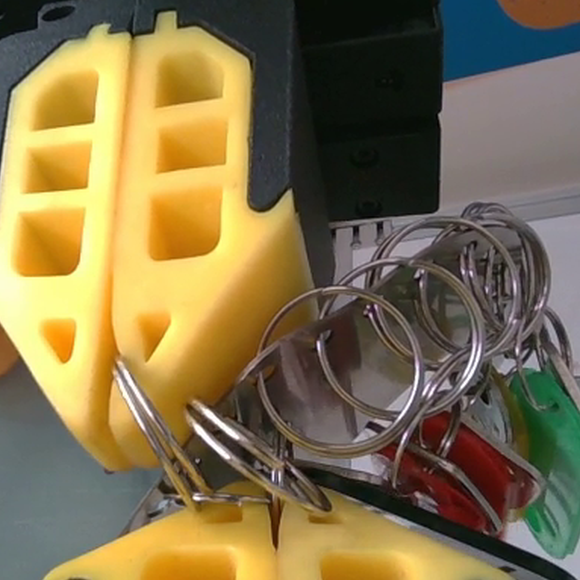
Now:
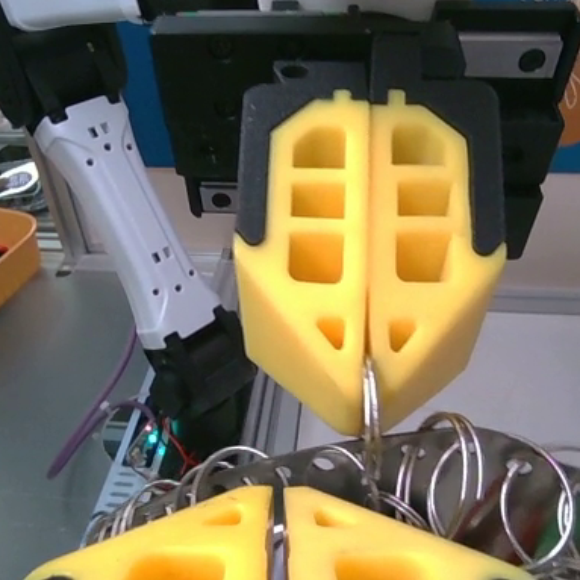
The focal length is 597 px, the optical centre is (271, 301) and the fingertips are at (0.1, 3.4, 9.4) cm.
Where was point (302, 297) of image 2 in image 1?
[26, 297]
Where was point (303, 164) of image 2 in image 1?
[50, 124]
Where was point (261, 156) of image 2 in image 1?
out of view
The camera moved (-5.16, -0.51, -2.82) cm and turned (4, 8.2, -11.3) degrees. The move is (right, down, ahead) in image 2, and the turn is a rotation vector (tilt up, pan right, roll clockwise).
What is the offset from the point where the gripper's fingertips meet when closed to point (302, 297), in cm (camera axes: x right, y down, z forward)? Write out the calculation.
In image 1: (26, 297)
Lens distortion: small
With the camera's turn undone = (26, 297) rotated by (-4, -8.2, 11.3) degrees = (-78, 279)
Disparity in x = -78 - 302 = -380 px
Pixels from centre = -78 - 271 = -349 px
Depth = (focal length * move right - pixels from centre * move ahead) / disparity = (597 * (-5.16) - (-349) * (-2.82)) / (-380) = (-3080.52 - 984.18) / (-380) = -4064.7 / (-380) = 10.7 cm
Right of the camera = (x - centre x) * depth / focal length = (302 - 271) * 10.7 / 597 = 0.6 cm
Down from the camera = (y - centre y) * depth / focal length = (297 - 301) * 10.7 / 597 = -0.1 cm
Offset = (right, down, depth) - fingertips = (0.6, -0.1, 10.7) - (0.1, 3.4, 9.4) = (0.5, -3.5, 1.3) cm
Is that point where the fingertips would close? no
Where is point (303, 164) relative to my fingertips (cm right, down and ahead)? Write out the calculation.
In image 1: (50, 124)
Lens distortion: small
With the camera's turn undone = (50, 124) rotated by (-4, -8.2, 11.3) degrees = (-9, 109)
Disparity in x = -9 - 303 = -312 px
Pixels from centre = -9 - 271 = -280 px
Depth = (focal length * move right - pixels from centre * move ahead) / disparity = (597 * (-5.16) - (-280) * (-2.82)) / (-312) = (-3080.52 - 789.6) / (-312) = -3870.12 / (-312) = 12.4 cm
Right of the camera = (x - centre x) * depth / focal length = (303 - 271) * 12.4 / 597 = 0.7 cm
Down from the camera = (y - centre y) * depth / focal length = (164 - 301) * 12.4 / 597 = -2.8 cm
Offset = (right, down, depth) - fingertips = (0.7, -2.8, 12.4) - (0.1, 3.4, 9.4) = (0.6, -6.2, 3.0) cm
Is that point where the fingertips would close? no
